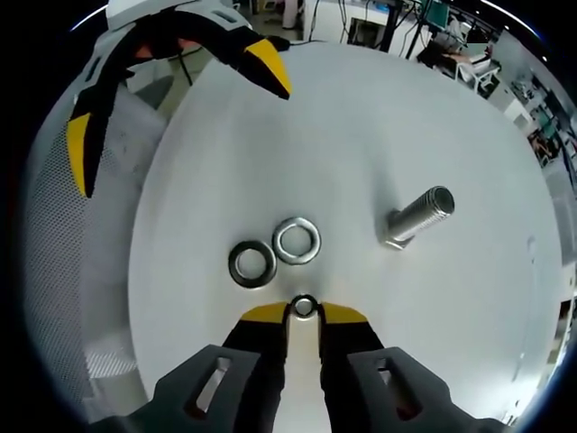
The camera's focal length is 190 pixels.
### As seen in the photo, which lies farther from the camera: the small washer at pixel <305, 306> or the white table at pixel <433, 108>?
The white table.

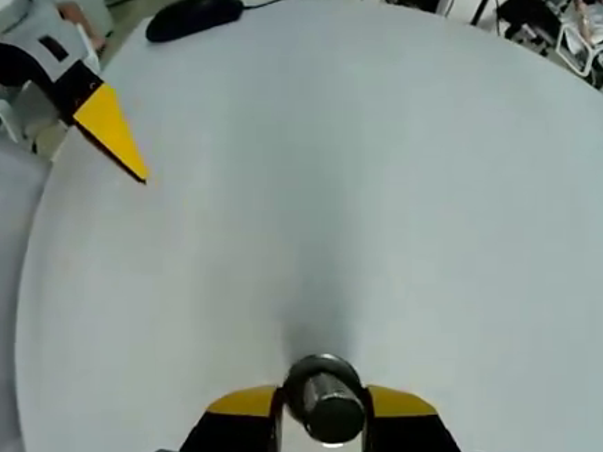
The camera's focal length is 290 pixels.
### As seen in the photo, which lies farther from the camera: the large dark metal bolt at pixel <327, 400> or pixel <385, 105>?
Pixel <385, 105>.

